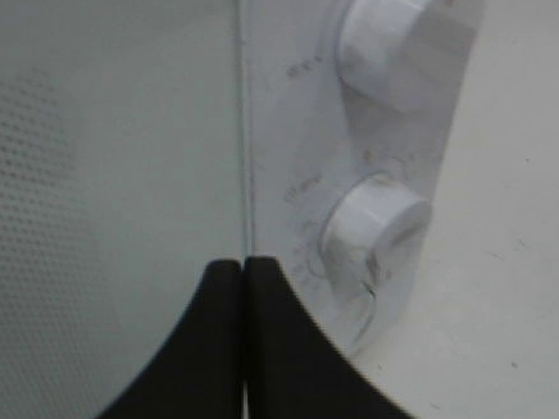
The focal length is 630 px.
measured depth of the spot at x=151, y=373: 3 in
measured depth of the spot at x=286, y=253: 8 in
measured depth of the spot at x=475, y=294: 14 in
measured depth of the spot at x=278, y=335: 4 in
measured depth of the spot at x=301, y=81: 7 in
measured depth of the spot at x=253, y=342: 4 in
